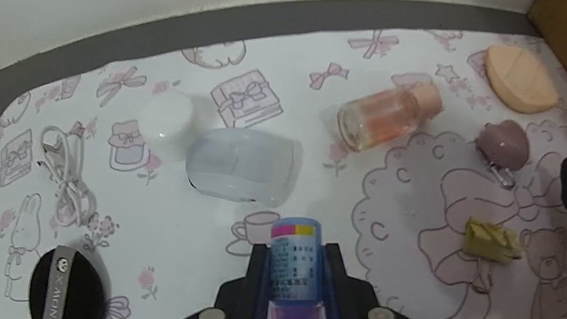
What is the position of the orange bottle expressed in the camera frame? Axes: x right, y down, z forward. Answer in cm.
Answer:
4.2, -2.5, 16.8
